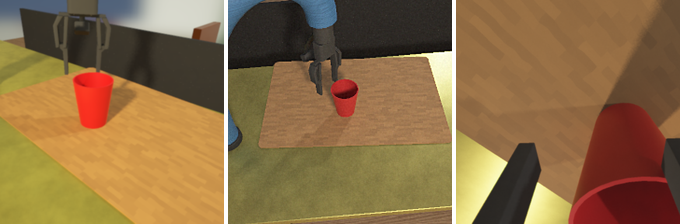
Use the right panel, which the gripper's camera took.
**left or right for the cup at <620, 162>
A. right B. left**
A

